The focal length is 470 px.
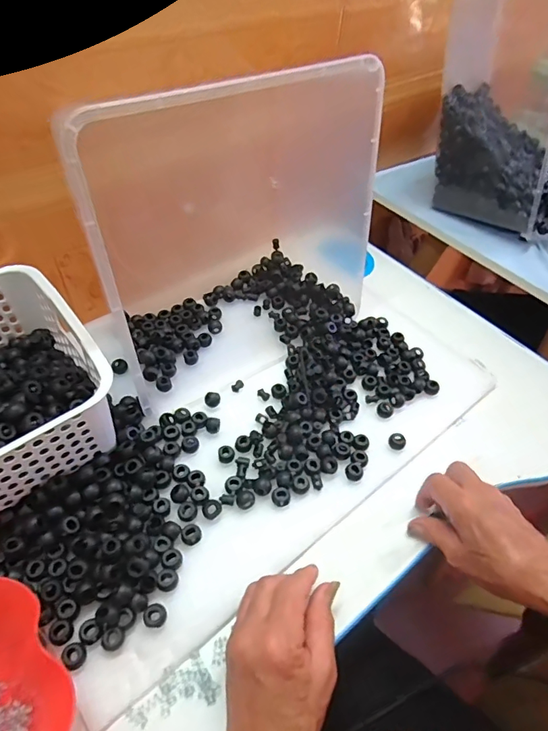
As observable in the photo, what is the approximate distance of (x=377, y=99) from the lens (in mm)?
442

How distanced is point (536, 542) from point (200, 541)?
274 millimetres

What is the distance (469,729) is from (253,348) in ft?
1.484

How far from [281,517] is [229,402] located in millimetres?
141

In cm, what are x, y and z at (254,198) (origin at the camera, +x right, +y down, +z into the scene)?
(-2.5, -21.4, 59.8)

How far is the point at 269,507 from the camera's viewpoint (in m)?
0.438

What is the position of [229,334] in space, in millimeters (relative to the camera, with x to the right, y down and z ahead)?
(-56, -38, 576)

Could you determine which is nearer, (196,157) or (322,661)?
(322,661)

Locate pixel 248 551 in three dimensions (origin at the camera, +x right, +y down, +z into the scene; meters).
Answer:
(-0.023, 0.166, 0.415)

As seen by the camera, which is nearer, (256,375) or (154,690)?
(154,690)

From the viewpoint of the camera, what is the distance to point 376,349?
56.9 cm

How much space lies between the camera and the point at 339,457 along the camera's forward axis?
473 mm

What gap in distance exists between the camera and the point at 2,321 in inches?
19.34

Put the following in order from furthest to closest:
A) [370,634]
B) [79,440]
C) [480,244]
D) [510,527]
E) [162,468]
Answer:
[480,244]
[370,634]
[162,468]
[79,440]
[510,527]

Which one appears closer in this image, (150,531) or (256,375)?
(150,531)

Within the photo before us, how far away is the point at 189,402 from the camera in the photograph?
504 millimetres

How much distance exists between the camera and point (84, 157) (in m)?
0.435

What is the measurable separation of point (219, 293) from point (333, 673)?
1.444ft

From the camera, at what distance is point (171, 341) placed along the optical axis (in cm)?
54.5

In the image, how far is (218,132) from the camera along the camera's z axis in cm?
51.8

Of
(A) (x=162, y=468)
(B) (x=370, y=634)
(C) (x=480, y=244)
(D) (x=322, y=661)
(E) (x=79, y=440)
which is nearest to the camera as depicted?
(D) (x=322, y=661)

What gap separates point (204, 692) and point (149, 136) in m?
0.501

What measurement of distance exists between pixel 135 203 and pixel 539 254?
52.8 centimetres
